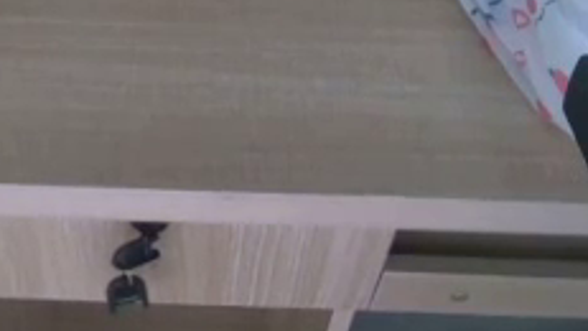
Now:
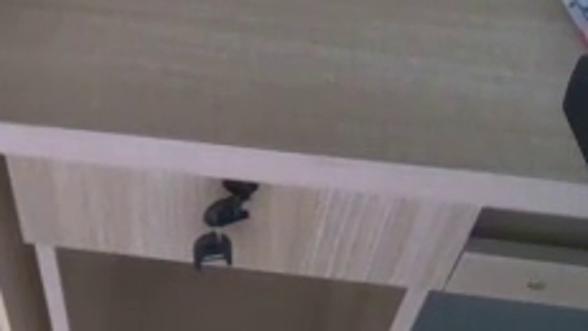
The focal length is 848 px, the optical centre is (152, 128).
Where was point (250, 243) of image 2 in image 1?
[166, 280]
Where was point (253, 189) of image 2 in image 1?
[162, 229]
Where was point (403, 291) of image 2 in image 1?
[329, 313]
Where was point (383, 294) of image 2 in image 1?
[312, 315]
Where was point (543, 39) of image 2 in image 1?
[449, 49]
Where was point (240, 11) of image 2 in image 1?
[138, 41]
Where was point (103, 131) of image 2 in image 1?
out of view
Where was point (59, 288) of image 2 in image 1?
out of view
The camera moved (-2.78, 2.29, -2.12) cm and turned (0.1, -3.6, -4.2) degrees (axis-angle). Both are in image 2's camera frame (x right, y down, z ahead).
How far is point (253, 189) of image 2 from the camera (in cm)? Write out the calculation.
Same point in image 1: (162, 229)
Lens distortion: small
Without the rotation = (162, 229) rotated by (-0.1, 3.6, 4.2) degrees = (208, 233)
Parallax in x = 208 - 253 = -45 px
Pixels from centre = 208 - 152 = 56 px
Depth = (focal length * move right - pixels from centre * move ahead) / parallax = (848 * (-2.78) - 56 * (-2.12)) / (-45) = (-2357.44 - (-118.72)) / (-45) = -2238.72 / (-45) = 49.7 cm
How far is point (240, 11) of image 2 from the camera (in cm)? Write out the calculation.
Same point in image 1: (138, 41)
Lens distortion: small
Without the rotation = (138, 41) rotated by (-0.1, 3.6, 4.2) degrees = (198, 44)
Parallax in x = 198 - 240 = -42 px
Pixels from centre = 198 - 152 = 46 px
Depth = (focal length * move right - pixels from centre * move ahead) / parallax = (848 * (-2.78) - 46 * (-2.12)) / (-42) = (-2357.44 - (-97.52)) / (-42) = -2259.92 / (-42) = 53.8 cm
